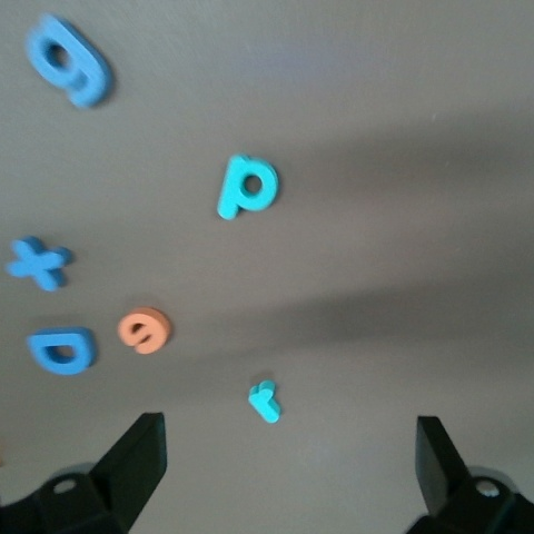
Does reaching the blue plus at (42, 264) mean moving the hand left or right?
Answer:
Left.
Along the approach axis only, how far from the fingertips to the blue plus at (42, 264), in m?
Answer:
About 0.068 m.
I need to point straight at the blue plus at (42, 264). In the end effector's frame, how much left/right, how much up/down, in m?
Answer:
Left 0.136 m, up 0.055 m.
